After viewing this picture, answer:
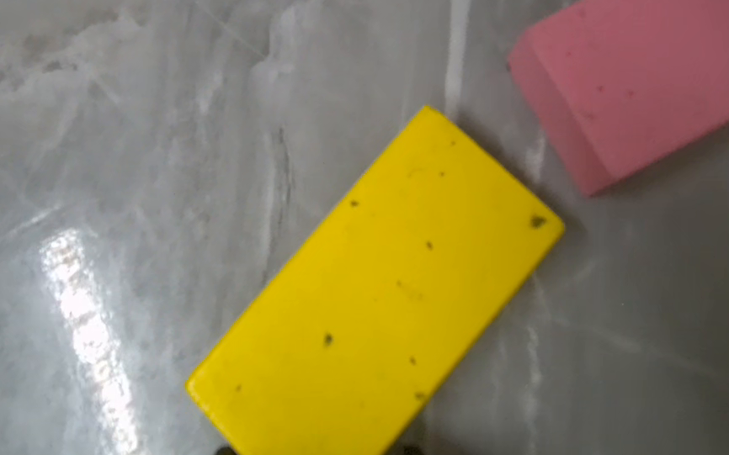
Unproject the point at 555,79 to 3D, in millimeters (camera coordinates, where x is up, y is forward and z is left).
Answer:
(24, 98, -32)

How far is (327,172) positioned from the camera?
11.1 centimetres

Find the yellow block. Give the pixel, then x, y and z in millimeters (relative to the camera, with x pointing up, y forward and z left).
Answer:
[375, 311], at (-13, 99, -1)

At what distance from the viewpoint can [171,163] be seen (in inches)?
4.40

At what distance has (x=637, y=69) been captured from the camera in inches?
3.84

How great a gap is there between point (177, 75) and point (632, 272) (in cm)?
9.5

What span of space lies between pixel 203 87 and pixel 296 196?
0.029 meters

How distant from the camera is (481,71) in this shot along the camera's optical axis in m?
0.113

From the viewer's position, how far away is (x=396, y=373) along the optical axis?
0.098m

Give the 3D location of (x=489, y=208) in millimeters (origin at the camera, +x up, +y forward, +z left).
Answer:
(4, 102, -21)

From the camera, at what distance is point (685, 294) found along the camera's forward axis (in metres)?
0.108

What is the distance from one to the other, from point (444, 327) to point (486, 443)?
0.022 m

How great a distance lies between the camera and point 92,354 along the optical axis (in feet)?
0.354

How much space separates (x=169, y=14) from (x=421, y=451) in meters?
0.095

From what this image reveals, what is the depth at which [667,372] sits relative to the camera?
0.107 meters
